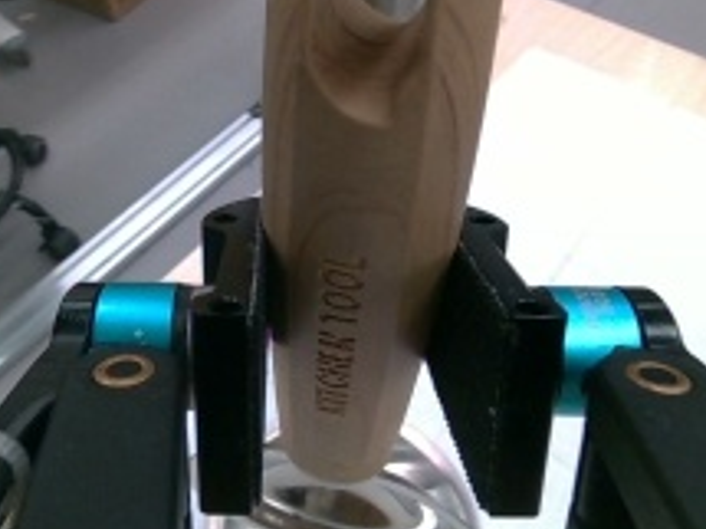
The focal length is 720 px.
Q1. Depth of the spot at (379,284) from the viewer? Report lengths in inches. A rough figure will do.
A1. 4

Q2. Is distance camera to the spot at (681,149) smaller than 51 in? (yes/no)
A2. Yes

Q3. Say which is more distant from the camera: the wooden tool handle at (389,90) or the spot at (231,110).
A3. spot at (231,110)

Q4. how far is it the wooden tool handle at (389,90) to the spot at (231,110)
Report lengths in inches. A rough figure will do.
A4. 57

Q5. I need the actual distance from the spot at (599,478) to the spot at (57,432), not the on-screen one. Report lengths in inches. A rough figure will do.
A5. 2

